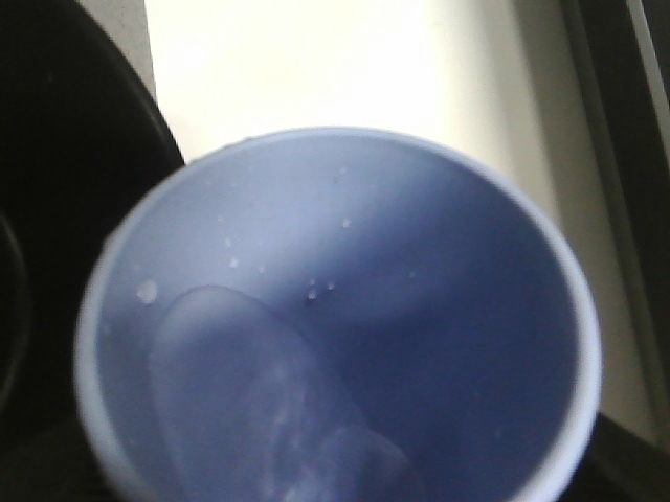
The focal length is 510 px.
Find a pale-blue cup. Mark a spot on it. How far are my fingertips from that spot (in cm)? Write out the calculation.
Where the fingertips would meet: pixel (342, 379), depth ≈ 11.7 cm
Pale-blue cup: pixel (335, 315), depth ≈ 13.2 cm
Forward = object depth - fingertip depth = 13.2 - 11.7 = 1.5 cm
Right of the fingertips ≈ -0.2 cm
Down from the fingertips ≈ -1.2 cm
Straight-line distance = √(forward² + right² + down²) = √(1.5² + (-0.2)² + (-1.2)²) = 1.9 cm
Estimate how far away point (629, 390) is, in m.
0.31
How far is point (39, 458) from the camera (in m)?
0.07
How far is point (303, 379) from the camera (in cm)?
13.0
